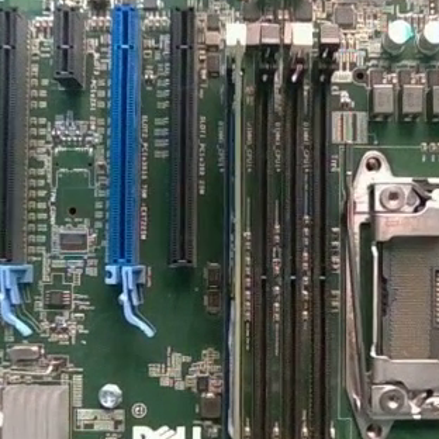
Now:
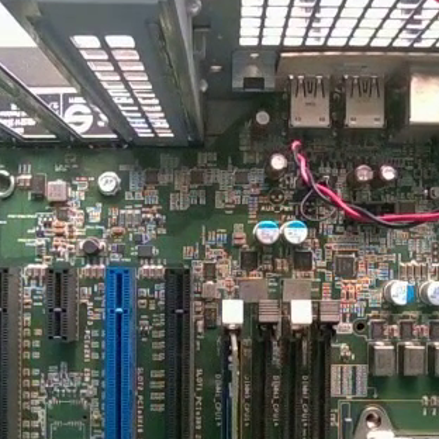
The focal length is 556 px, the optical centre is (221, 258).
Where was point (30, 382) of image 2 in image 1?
[37, 130]
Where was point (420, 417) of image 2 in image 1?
[419, 163]
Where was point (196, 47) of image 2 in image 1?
out of view
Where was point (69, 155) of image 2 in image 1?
out of view
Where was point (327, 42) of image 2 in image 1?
out of view
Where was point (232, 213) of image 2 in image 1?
out of view
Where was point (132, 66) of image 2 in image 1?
out of view
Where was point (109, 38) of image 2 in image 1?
out of view
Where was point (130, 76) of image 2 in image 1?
out of view
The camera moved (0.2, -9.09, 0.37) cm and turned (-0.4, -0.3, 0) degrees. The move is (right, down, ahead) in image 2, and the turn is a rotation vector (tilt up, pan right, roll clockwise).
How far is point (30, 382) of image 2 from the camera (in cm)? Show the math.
Match in image 1: (37, 130)
Lens distortion: small
Corrected for the turn = (37, 130) rotated by (0.4, 0.3, 0) degrees = (40, 126)
Parallax in y = 126 - 382 = -256 px
Pixels from centre = 126 - 258 = -132 px
Depth = (focal length · move down - pixels from centre · move ahead) / parallax = (556 · (-9.09) - (-132) · 0.37) / (-256) = (-5054.04 - (-48.84)) / (-256) = -5005.2 / (-256) = 19.6 cm
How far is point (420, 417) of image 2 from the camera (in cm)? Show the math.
Match in image 1: (419, 163)
Lens distortion: small
Corrected for the turn = (419, 163) rotated by (0.4, 0.3, 0) degrees = (423, 159)
Parallax in y = 159 - 417 = -258 px
Pixels from centre = 159 - 258 = -99 px
Depth = (focal length · move down - pixels from centre · move ahead) / parallax = (556 · (-9.09) - (-99) · 0.37) / (-258) = (-5054.04 - (-36.63)) / (-258) = -5017.41 / (-258) = 19.4 cm
